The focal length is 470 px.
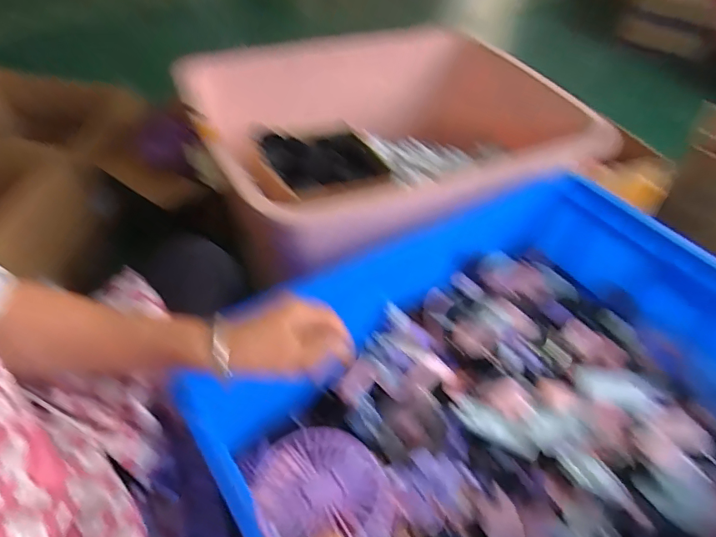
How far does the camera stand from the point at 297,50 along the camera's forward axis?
1008mm

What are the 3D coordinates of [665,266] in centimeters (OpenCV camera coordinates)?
(46.5, -0.3, 71.3)

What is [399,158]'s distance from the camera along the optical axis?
3.303 feet

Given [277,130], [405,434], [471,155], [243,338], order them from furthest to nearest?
[471,155]
[277,130]
[405,434]
[243,338]

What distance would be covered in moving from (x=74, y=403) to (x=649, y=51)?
9.268 feet

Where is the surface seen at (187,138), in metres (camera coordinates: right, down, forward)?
(-0.286, -0.217, 0.804)

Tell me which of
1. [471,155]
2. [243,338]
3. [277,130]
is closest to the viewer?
[243,338]

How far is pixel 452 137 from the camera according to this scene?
3.370 feet

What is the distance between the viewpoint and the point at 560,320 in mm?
728

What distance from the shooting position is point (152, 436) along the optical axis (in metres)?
0.460

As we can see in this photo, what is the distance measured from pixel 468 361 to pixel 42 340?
20.82 inches

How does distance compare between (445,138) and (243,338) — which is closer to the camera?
(243,338)

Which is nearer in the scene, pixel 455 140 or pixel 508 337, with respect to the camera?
pixel 508 337

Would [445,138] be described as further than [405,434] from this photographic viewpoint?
Yes

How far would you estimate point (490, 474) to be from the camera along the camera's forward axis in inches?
23.87

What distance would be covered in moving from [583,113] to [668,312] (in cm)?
40.2

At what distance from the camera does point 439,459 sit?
608 millimetres

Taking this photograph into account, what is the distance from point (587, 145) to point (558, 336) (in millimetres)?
359

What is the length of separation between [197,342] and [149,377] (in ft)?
0.437

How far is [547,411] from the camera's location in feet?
2.121

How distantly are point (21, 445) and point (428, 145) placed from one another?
93.8cm

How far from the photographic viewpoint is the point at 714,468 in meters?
0.595

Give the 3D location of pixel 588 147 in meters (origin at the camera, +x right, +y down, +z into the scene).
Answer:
(0.409, -0.215, 0.844)
